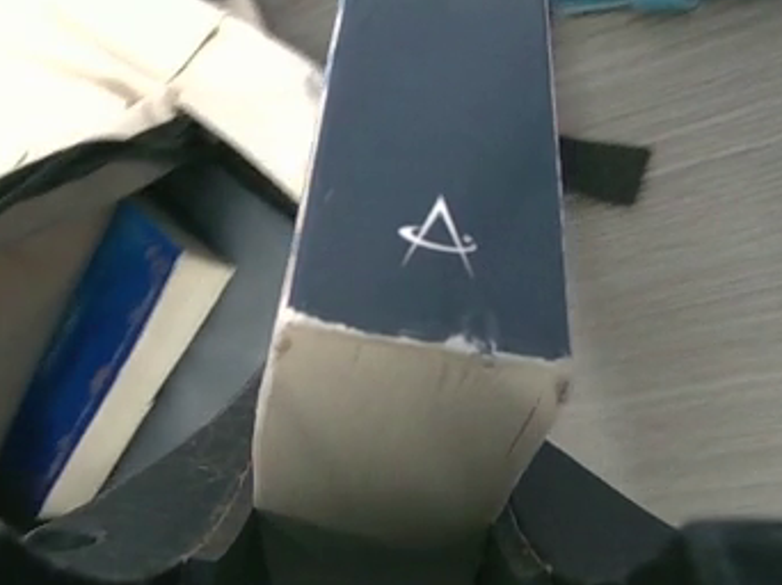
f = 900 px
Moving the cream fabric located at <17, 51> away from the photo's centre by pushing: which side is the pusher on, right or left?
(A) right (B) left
(A)
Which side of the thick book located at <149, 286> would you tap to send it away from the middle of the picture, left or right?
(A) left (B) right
(B)
